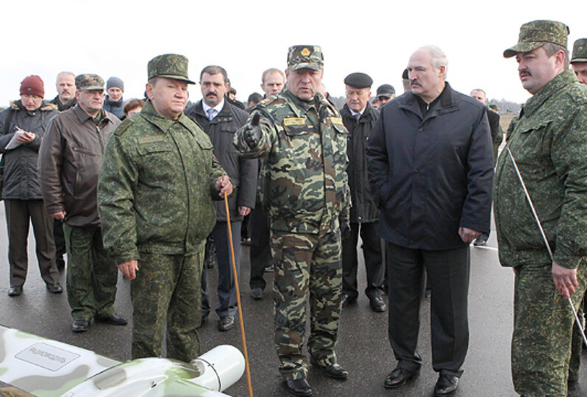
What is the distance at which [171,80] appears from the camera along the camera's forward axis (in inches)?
132

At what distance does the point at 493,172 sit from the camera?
3475 millimetres

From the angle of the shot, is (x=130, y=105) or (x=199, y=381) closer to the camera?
(x=199, y=381)

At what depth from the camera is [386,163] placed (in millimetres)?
3911

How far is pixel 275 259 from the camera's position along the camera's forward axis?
12.3 feet

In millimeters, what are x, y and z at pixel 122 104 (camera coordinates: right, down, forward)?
(-2718, -1499, 8541)

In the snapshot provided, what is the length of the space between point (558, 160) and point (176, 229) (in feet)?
7.14

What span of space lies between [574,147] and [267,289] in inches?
155

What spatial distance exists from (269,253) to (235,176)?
54.2 inches

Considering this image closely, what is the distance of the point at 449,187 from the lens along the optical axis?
11.7 ft

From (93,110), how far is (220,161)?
1225 mm

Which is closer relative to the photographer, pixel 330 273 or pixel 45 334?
pixel 330 273

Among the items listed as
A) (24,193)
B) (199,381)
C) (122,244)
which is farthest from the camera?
(24,193)

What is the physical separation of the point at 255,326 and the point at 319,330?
1.12 meters

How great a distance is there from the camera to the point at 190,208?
11.1 ft

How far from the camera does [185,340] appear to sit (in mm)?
3573

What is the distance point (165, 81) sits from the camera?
10.9ft

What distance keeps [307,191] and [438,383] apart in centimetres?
159

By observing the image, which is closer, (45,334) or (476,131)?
(476,131)

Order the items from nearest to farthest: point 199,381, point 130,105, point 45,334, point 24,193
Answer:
1. point 199,381
2. point 45,334
3. point 24,193
4. point 130,105

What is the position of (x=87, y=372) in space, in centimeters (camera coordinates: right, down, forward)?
(-79, 67, 203)

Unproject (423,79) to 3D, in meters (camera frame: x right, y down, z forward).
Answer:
(0.84, -0.77, 3.53)

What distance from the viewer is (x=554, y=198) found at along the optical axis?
9.10ft
